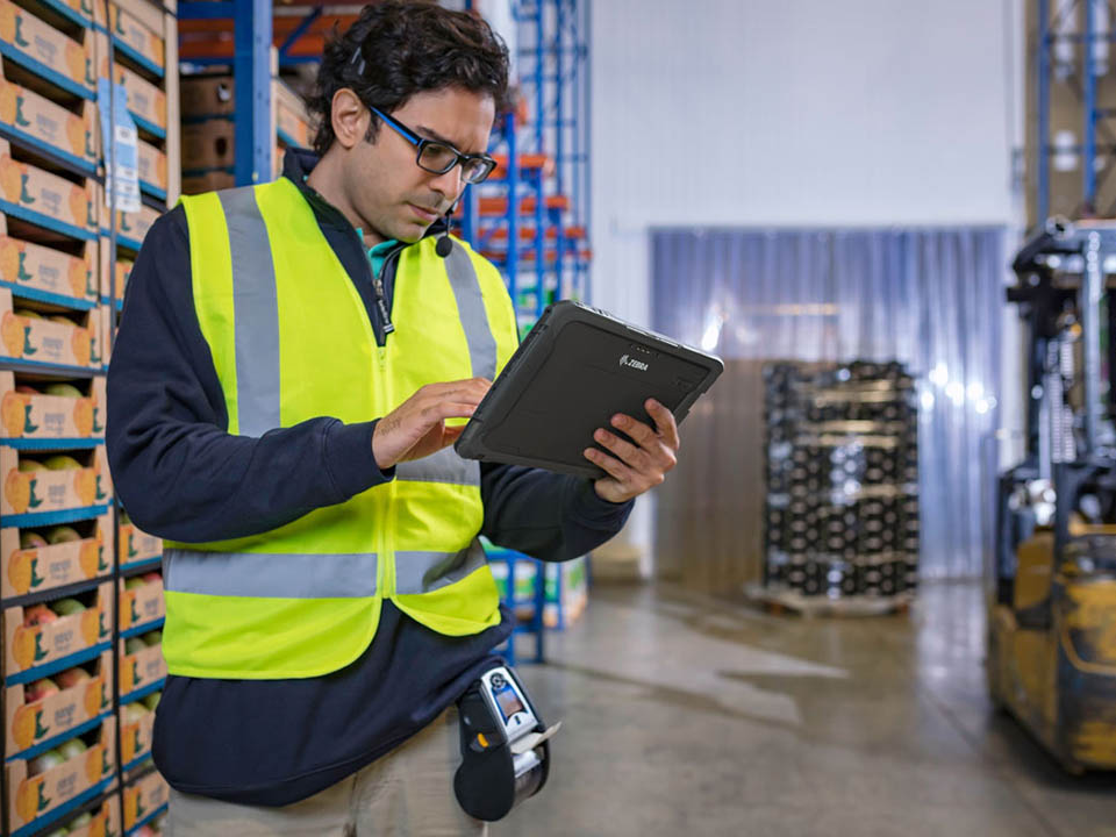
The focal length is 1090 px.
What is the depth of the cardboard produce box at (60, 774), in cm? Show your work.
Opposite edges: (110, 718), (11, 830)
Physical size ≈ 37.6 cm
Size in pixels = √((110 - 11)² + (830 - 718)²) = 149 px
Distance = focal length × physical size / size in pixels = 1090 × 37.6 / 149 = 275.1 cm
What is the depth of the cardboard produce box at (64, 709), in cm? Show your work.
Opposite edges: (108, 651), (8, 753)
Physical size ≈ 36.3 cm
Size in pixels = √((108 - 8)² + (753 - 651)²) = 143 px
Distance = focal length × physical size / size in pixels = 1090 × 36.3 / 143 = 276.7 cm
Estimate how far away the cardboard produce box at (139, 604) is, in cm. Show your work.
Opposite edges: (138, 575), (138, 627)
Physical size ≈ 15.5 cm
Size in pixels = 627 - 575 = 52 px
Distance = focal length × physical size / size in pixels = 1090 × 15.5 / 52 = 324.9 cm
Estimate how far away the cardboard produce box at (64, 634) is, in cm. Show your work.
Opposite edges: (4, 642), (113, 613)
Physical size ≈ 28.8 cm
Size in pixels = √((113 - 4)² + (642 - 613)²) = 113 px
Distance = focal length × physical size / size in pixels = 1090 × 28.8 / 113 = 277.8 cm
